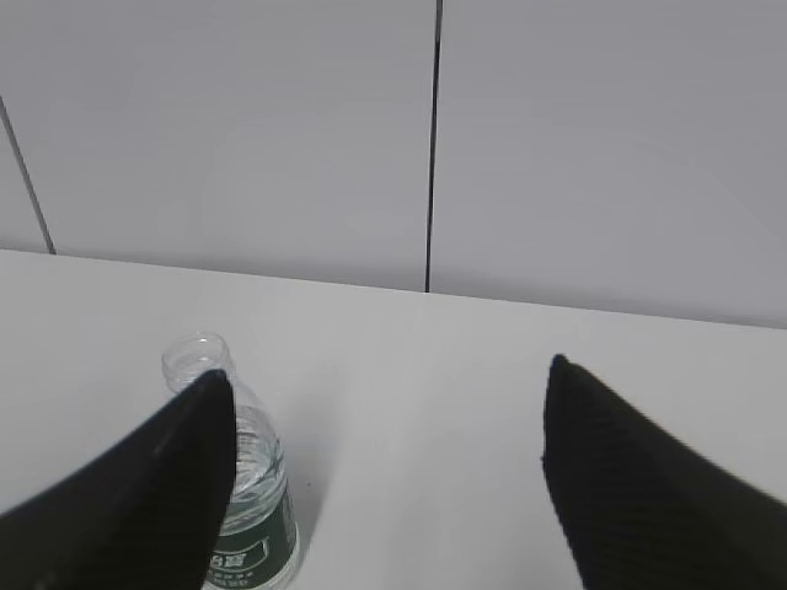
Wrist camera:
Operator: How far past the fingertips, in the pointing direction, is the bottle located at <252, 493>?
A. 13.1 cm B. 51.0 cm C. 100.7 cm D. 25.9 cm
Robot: A
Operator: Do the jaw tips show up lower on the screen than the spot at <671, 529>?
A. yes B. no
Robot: B
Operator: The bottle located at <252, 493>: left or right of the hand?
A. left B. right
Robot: A
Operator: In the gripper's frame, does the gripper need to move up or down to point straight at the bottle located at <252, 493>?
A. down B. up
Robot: A
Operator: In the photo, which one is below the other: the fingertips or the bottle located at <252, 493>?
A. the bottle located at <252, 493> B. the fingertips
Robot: A
